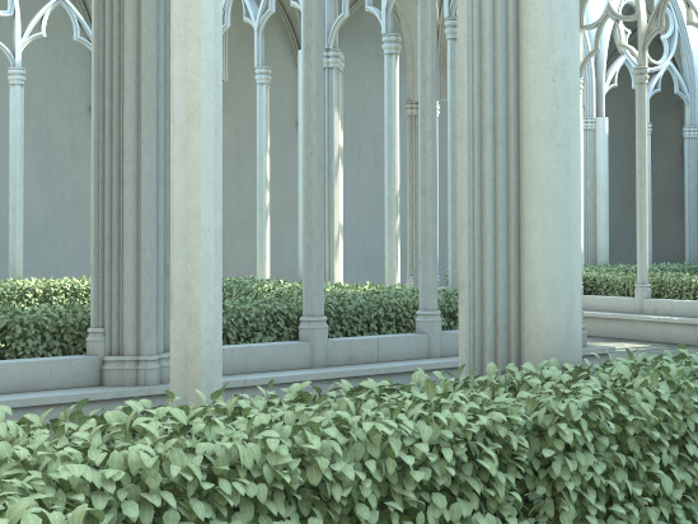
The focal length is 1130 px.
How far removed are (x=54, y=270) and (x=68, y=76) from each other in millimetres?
3682

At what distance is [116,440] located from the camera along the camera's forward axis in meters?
3.38

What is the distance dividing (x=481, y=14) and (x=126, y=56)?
177 inches

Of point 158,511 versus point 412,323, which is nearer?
point 158,511

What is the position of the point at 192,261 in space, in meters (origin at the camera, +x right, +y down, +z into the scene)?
(-0.59, 0.00, 4.34)

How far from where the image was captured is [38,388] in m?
8.70

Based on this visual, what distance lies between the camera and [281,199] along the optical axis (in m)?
24.4

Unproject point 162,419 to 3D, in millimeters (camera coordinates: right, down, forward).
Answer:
(-614, 517, 3814)

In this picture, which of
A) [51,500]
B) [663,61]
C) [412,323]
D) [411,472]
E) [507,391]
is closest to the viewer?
[51,500]

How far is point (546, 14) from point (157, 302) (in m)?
4.93

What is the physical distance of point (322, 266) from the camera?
10.1 metres

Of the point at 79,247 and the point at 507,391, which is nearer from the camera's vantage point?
the point at 507,391

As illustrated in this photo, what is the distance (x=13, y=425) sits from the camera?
10.7 feet

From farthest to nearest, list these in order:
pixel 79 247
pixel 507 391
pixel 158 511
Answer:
1. pixel 79 247
2. pixel 507 391
3. pixel 158 511

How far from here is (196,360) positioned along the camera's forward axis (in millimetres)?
4342

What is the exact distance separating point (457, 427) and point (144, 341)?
551 cm

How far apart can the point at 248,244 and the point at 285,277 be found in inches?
44.8

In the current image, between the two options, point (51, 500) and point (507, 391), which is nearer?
point (51, 500)

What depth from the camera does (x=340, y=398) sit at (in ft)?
14.1

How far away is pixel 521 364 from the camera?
5107mm

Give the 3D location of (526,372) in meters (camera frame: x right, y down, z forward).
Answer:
(0.75, 0.46, 4.72)

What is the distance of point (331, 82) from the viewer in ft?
50.0

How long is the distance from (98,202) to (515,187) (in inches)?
187
